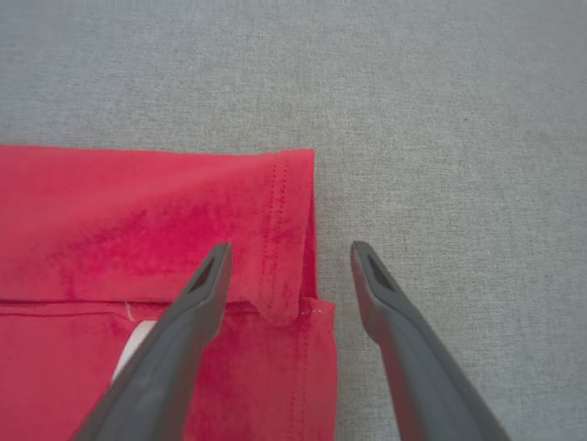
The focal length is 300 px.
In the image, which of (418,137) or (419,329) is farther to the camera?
(418,137)

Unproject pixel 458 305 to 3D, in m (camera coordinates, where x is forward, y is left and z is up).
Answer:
(0.144, -0.083, -0.042)

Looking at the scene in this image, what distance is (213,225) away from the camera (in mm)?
140

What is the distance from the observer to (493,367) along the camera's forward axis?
13.5cm

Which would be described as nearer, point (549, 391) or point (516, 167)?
point (549, 391)

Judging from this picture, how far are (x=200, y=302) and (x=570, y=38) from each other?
33.8 cm

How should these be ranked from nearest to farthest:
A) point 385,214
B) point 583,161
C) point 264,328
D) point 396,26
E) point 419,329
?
1. point 419,329
2. point 264,328
3. point 385,214
4. point 583,161
5. point 396,26

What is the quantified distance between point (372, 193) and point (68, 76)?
7.68 inches

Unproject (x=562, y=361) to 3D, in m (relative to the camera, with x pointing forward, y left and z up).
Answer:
(0.138, -0.136, -0.071)

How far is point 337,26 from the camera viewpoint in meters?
0.211

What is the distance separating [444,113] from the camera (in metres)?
0.186

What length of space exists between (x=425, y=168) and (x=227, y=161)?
0.109 metres

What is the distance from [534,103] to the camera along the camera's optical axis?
0.196 m

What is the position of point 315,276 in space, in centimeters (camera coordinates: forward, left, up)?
(14.1, -1.0, -2.7)

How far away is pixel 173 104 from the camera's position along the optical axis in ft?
0.589

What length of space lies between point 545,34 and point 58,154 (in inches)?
13.73

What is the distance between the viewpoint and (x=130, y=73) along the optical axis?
18.8 cm

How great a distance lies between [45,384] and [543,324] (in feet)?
0.785

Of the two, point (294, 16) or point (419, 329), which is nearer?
point (419, 329)

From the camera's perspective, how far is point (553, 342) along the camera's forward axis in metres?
0.140

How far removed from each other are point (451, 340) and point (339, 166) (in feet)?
0.347

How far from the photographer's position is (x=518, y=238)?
15.8cm

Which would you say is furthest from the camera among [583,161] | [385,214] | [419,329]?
[583,161]
